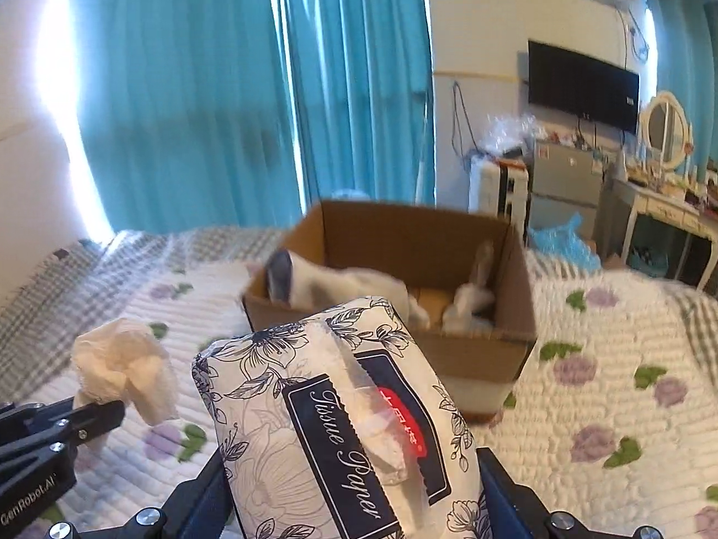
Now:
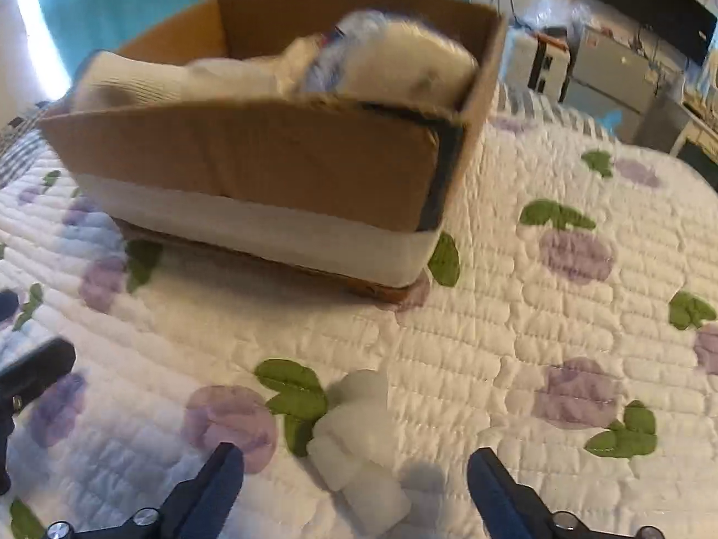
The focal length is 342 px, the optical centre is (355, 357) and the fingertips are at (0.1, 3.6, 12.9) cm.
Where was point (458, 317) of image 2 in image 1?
[521, 423]
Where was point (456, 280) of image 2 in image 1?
[515, 404]
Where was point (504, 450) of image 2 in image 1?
[564, 481]
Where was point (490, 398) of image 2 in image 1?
[549, 459]
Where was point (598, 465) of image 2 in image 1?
[612, 472]
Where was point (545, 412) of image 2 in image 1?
[578, 458]
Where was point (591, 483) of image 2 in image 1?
[612, 481]
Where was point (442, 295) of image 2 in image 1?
[510, 413]
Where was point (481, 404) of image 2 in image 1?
[545, 464]
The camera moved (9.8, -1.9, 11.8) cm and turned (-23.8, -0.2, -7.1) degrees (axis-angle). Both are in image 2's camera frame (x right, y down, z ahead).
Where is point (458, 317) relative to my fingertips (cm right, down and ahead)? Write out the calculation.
In image 1: (521, 423)
Lens distortion: too large to triangulate
Depth by eye ≈ 16.4 cm
Right of the camera ≈ 5.1 cm
Down from the camera ≈ -2.0 cm
Offset = (right, down, depth) - fingertips = (5.1, -2.0, 16.4) - (0.1, 3.6, 12.9) = (5.0, -5.6, 3.5) cm
Between the fingers? no
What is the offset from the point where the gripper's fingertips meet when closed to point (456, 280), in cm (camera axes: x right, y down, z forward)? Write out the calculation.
In image 1: (515, 404)
Lens distortion: too large to triangulate
Depth by eye ≈ 17.1 cm
Right of the camera ≈ 5.3 cm
Down from the camera ≈ -4.0 cm
Offset = (right, down, depth) - fingertips = (5.3, -4.0, 17.1) - (0.1, 3.6, 12.9) = (5.2, -7.6, 4.2) cm
Between the fingers? no
